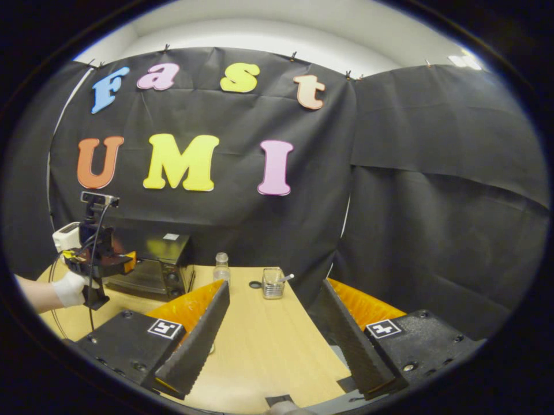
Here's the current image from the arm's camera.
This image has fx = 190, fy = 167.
[INFO] further back: the spot at pixel (317,165) or the wooden bench at (260,340): The spot at pixel (317,165).
[INFO] foreground pick, the spot at pixel (285,174) vs the spot at pixel (388,207): The spot at pixel (388,207).
[INFO] the spot at pixel (354,221) z distance from camera: 92.4 cm.
[INFO] depth at the spot at pixel (253,169): 85.4 cm.
[INFO] 3D distance between the spot at pixel (253,169) and the wooden bench at (260,340): 78.2 cm.
[INFO] distance between the spot at pixel (317,165) and the spot at pixel (351,166): 21.1 cm.
[INFO] point-to-point distance the spot at pixel (240,160)–the spot at pixel (388,207): 72.4 cm.
[INFO] depth at the spot at pixel (351,166): 97.4 cm.
